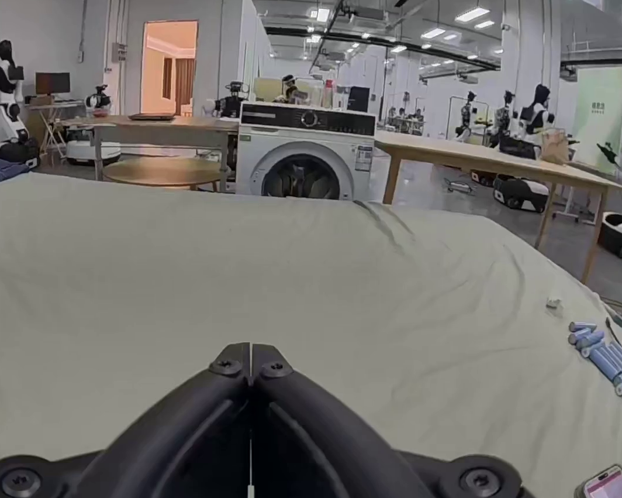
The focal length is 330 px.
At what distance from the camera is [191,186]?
1571 mm

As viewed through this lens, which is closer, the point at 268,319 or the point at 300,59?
the point at 268,319

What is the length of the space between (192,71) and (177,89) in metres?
0.720

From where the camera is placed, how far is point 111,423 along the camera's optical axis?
0.250 m

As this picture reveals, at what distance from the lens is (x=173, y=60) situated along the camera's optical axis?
5.714 metres

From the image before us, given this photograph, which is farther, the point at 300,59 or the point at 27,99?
the point at 300,59

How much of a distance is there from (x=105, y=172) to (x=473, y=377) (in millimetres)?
1877

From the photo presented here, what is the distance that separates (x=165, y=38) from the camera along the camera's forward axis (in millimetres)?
5433

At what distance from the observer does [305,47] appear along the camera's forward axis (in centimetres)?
720.5

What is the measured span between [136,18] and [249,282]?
6976 mm

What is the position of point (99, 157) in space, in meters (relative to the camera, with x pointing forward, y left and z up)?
(1.599, 1.218, 0.507)

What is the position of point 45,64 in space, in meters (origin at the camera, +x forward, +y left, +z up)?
(3.698, 4.381, 3.021)

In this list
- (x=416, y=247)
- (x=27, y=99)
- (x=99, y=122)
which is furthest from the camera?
(x=27, y=99)

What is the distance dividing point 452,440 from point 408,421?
0.054m

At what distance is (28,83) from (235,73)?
379.4cm

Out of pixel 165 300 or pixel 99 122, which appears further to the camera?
pixel 99 122

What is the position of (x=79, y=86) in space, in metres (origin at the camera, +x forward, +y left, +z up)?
(4.550, 4.204, 2.918)

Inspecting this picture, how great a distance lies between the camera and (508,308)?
0.544 meters

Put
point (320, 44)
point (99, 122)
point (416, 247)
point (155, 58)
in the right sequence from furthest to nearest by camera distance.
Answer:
point (320, 44) > point (155, 58) > point (99, 122) > point (416, 247)

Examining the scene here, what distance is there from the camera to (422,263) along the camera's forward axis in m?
0.676

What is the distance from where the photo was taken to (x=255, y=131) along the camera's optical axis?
4.353 feet

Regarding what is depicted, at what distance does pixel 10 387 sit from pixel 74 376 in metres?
0.076

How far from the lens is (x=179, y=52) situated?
564.1 cm
